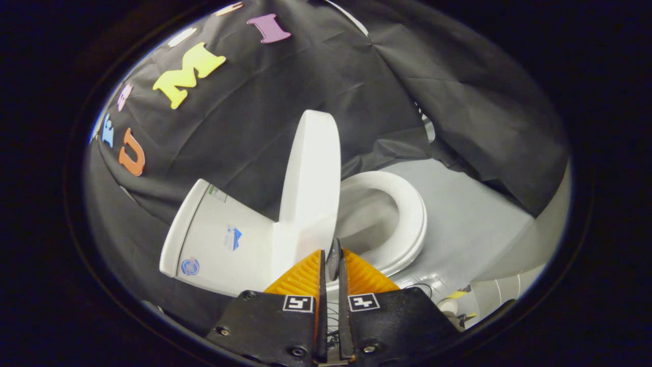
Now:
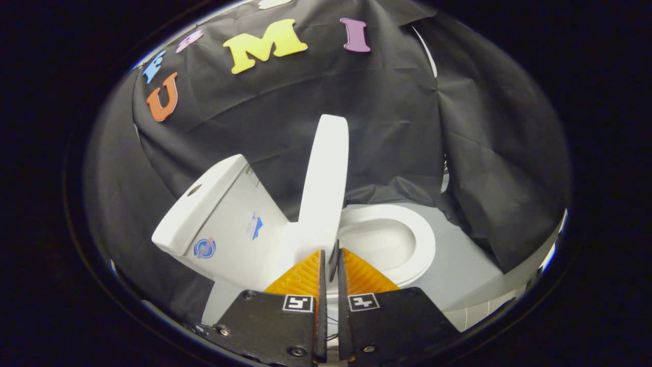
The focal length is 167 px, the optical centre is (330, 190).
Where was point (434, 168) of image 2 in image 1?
[411, 119]
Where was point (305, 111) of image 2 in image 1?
[255, 113]
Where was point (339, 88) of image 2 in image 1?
[275, 79]
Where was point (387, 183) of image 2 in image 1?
[371, 149]
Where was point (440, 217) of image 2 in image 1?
[439, 167]
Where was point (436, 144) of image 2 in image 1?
[400, 95]
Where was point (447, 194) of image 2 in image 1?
[437, 141]
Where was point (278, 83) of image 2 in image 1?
[218, 99]
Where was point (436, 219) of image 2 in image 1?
[436, 170]
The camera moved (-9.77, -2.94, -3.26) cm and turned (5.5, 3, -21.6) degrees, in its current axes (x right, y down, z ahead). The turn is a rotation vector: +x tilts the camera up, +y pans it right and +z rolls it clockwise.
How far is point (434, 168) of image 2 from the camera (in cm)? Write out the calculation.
Same point in image 1: (411, 119)
Lens distortion: too large to triangulate
Estimated depth ≈ 83.3 cm
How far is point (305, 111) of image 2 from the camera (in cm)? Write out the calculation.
Same point in image 1: (255, 113)
Lens distortion: too large to triangulate
Estimated depth ≈ 67.7 cm
